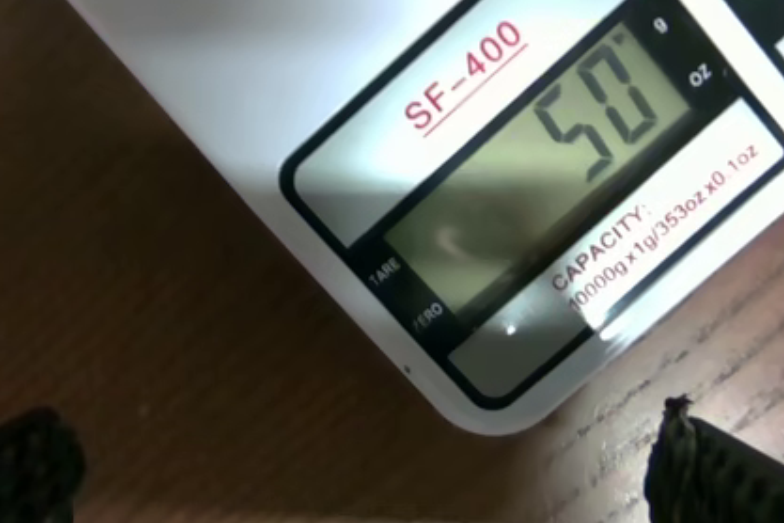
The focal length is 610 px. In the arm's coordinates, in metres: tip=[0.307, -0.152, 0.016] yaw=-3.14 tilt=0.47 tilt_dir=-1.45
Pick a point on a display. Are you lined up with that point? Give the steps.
Display: pixel (517, 198)
Where the gripper would land: (372, 408)
Offset right in the picture ~ 0.024 m
Offset up in the picture ~ 0.040 m
Picture right, in the arm's axes = (cos(yaw), sin(yaw)) = (cos(-3.14), sin(-3.14)) = (-1.000, -0.002)
Picture up, in the arm's axes = (-sin(yaw), cos(yaw)) = (0.002, -1.000)
Move = offset right * picture right + offset up * picture up = 0.024 * (-1.000, -0.002) + 0.040 * (0.002, -1.000) = (-0.024, -0.040) m
New position = tip + move = (0.307, -0.152) + (-0.024, -0.040) = (0.283, -0.192) m
Length of the move = sqrt((-0.024)**2 + (-0.040)**2) = 0.047 m
Lined up (within 0.02 m)? 0.047 >= 0.02, so no
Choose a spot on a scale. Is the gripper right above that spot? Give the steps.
Scale: pixel (517, 96)
Where the gripper would land: (372, 408)
Offset right in the picture ~ 0.024 m
Offset up in the picture ~ 0.056 m
Picture right, in the arm's axes = (cos(yaw), sin(yaw)) = (cos(-3.14), sin(-3.14)) = (-1.000, -0.002)
Picture up, in the arm's axes = (-sin(yaw), cos(yaw)) = (0.002, -1.000)
Move = offset right * picture right + offset up * picture up = 0.024 * (-1.000, -0.002) + 0.056 * (0.002, -1.000) = (-0.024, -0.056) m
New position = tip + move = (0.307, -0.152) + (-0.024, -0.056) = (0.283, -0.208) m
Length of the move = sqrt((-0.024)**2 + (-0.056)**2) = 0.061 m
Lined up (within 0.02 m)? 0.061 >= 0.02, so no
